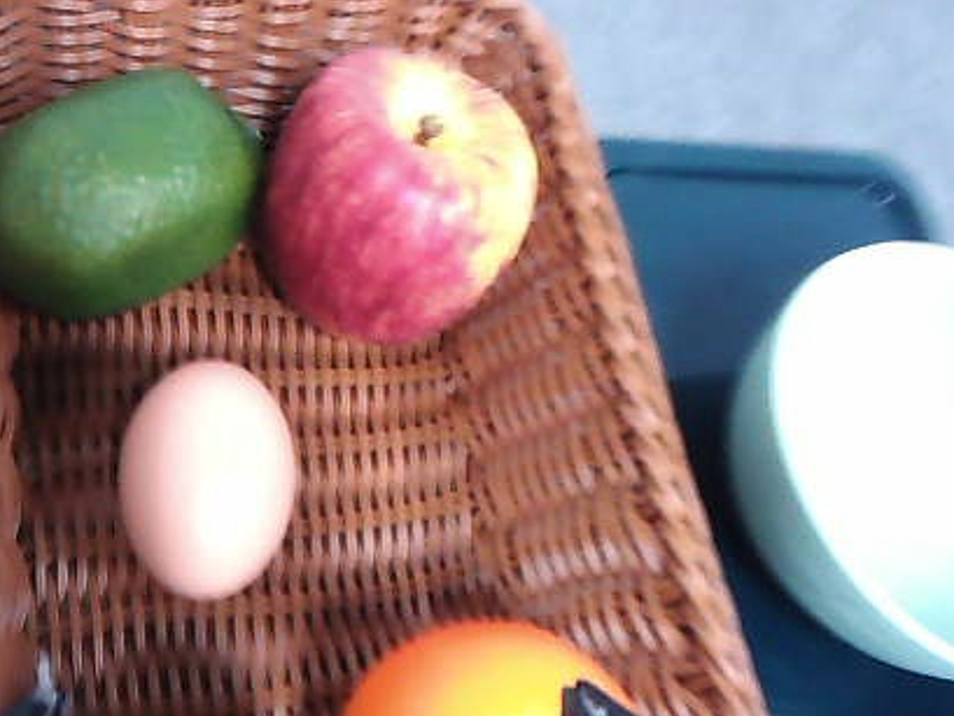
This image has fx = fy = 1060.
### If the image were rotated 180 degrees in its own plane, which side of the red-yellow apple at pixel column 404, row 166 would the egg at pixel column 208, row 474 be on, right or left?
right

### To look directly at the egg at pixel column 208, row 474, should a person facing the camera head-on turn left or right?
right

### Would the claim 'the red-yellow apple sits to the left of the green avocado-like fruit at pixel column 110, row 197 from the camera's view' be accurate?
no

### If the picture were mirrored top-to-bottom, would the egg at pixel column 208, row 474 then sit nearer the top edge than the red-yellow apple?
yes

